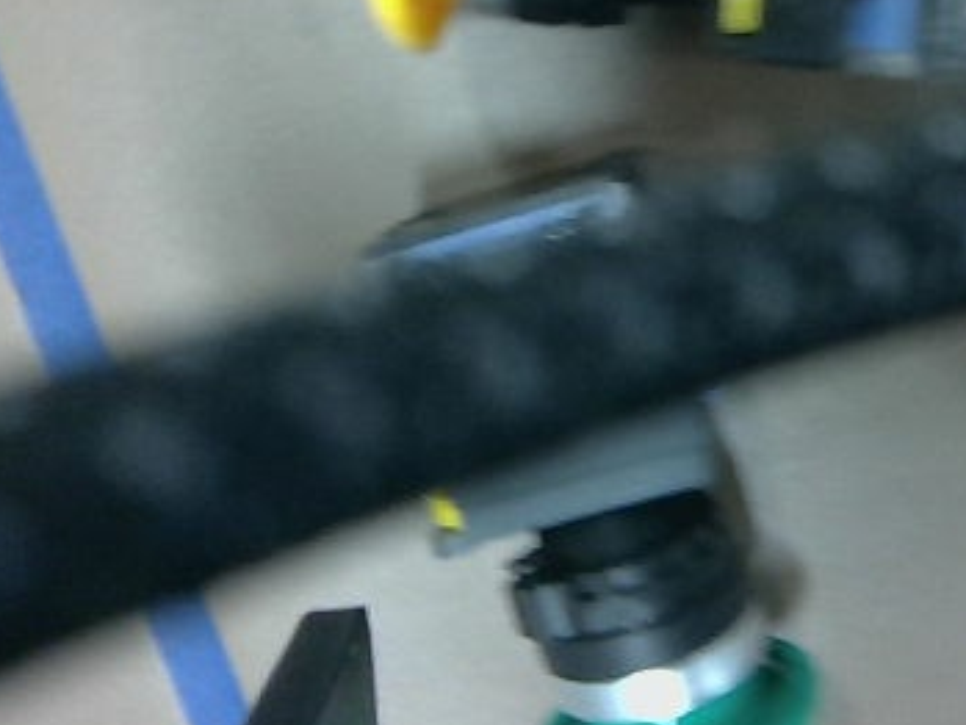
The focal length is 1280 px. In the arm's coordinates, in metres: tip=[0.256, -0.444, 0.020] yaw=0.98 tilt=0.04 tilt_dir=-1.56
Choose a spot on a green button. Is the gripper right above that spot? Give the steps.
Green button: pixel (665, 723)
Going straight down, the gripper lands at: (752, 604)
Offset right in the image: about -0.012 m
Offset up in the image: about -0.016 m
Image right, in the arm's axes = (cos(yaw), sin(yaw)) = (cos(0.98), sin(0.98)) = (0.557, 0.830)
Image up, in the arm's axes = (-sin(yaw), cos(yaw)) = (-0.830, 0.557)
Move = offset right * image right + offset up * image up = -0.012 * (0.557, 0.830) + (-0.016) * (-0.830, 0.557) = (0.007, -0.019) m
New position = tip + move = (0.256, -0.444) + (0.007, -0.019) = (0.263, -0.463) m
Length of the move = sqrt(0.007^2 + (-0.019)^2) = 0.02025 m
Lined up (within 0.02 m)? 0.02025 >= 0.02, so no
